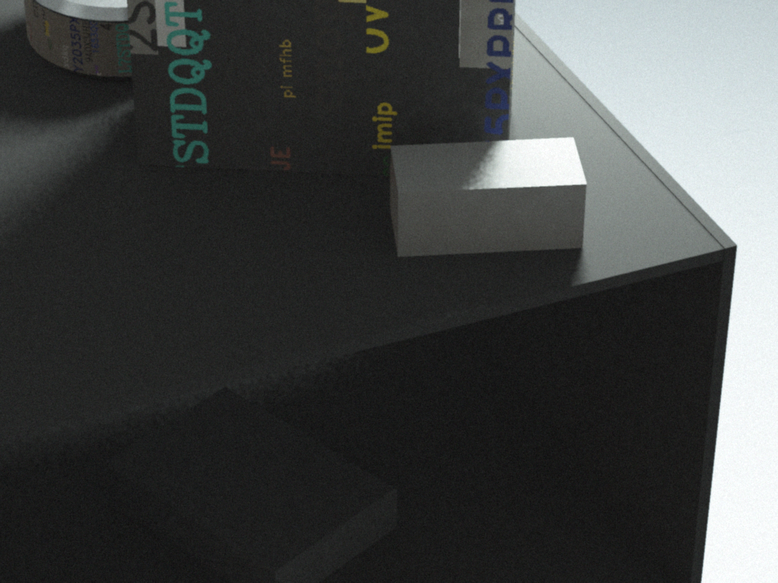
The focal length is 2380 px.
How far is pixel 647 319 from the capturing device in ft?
3.177

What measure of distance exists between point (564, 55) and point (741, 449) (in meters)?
0.553

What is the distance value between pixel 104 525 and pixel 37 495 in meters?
0.037

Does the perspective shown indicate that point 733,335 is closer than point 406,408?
No

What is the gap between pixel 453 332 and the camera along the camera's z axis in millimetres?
1149

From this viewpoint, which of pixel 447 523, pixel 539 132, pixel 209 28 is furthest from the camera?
pixel 447 523

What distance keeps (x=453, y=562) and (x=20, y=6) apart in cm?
30.6

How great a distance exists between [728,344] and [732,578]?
0.836 ft

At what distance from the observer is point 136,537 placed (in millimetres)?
1028

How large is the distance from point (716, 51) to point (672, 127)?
0.137 metres

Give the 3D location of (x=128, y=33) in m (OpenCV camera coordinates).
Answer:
(-0.106, -0.105, 0.971)

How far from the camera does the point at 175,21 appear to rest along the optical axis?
896 mm

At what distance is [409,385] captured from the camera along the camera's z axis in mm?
1115

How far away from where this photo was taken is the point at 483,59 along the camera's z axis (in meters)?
0.896

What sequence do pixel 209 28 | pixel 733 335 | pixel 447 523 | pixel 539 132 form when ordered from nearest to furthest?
pixel 209 28 → pixel 539 132 → pixel 447 523 → pixel 733 335

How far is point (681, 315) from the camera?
937 millimetres

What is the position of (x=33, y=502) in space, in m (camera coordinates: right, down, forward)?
(-0.156, 0.093, 1.046)

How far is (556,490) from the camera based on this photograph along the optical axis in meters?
1.054

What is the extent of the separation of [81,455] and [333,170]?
221 millimetres

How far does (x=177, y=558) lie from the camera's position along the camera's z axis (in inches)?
40.03

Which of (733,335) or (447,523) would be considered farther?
(733,335)

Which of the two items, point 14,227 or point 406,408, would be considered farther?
point 406,408

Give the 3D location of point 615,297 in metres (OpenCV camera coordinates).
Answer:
(0.094, 0.003, 0.994)
